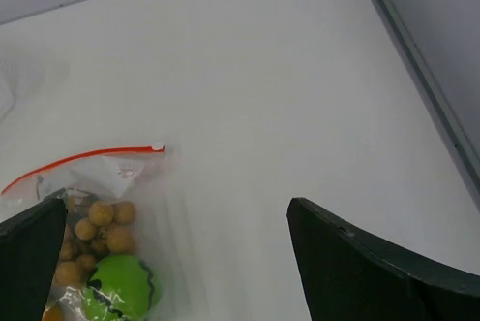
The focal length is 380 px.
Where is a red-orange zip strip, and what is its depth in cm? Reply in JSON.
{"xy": [136, 149], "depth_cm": 53.3}
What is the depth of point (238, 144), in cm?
50.7
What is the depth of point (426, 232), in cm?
40.3
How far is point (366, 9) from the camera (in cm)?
56.3
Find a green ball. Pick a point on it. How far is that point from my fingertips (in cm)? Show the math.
Where the fingertips would meet: pixel (175, 204), depth ≈ 14.9 cm
Green ball: pixel (121, 292), depth ≈ 36.9 cm
Ahead = object depth − fingertip depth = 36.9 − 14.9 = 22.0 cm
Right of the fingertips ≈ -5.8 cm
Down from the fingertips ≈ 11.6 cm
Distance = √(ahead² + right² + down²) = √(22.0² + (-5.8)² + 11.6²) = 25.5 cm
